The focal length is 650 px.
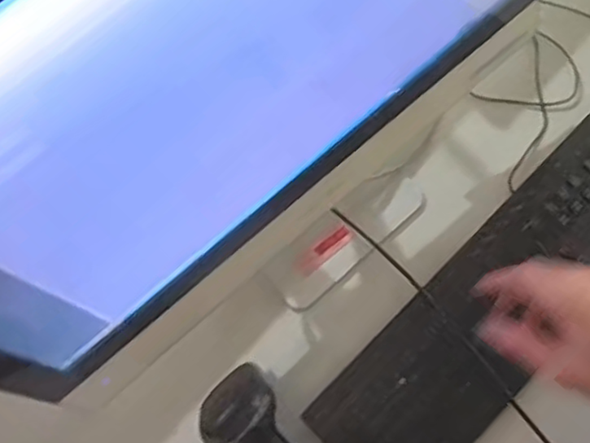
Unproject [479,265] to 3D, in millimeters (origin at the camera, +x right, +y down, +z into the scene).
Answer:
(180, 42, 617)

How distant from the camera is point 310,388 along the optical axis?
619 mm

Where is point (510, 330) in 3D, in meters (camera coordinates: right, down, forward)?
(0.163, 0.081, 0.482)

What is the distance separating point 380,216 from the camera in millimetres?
646

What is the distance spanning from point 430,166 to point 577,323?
255mm

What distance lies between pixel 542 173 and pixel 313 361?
0.946 ft

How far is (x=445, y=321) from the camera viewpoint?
0.60 meters

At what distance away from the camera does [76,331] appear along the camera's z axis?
497 mm

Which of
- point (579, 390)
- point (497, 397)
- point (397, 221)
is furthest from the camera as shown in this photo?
point (397, 221)

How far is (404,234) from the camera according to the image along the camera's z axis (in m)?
0.64

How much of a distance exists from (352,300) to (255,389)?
0.420ft

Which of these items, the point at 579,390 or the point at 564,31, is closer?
the point at 579,390

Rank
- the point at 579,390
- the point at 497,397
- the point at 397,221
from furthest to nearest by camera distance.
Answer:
the point at 397,221 → the point at 497,397 → the point at 579,390

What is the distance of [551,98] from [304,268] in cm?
31.6

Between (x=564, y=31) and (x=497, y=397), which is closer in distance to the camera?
(x=497, y=397)

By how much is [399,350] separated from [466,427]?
0.294 feet

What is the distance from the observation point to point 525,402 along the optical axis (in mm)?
579

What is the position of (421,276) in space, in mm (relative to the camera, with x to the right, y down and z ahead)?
(123, 52, 619)

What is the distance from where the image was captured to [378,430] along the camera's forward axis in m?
0.60

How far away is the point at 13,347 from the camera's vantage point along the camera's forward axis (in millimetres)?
465

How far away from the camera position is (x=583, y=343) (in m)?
0.46

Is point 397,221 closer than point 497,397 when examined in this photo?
No

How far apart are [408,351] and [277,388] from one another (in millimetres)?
126
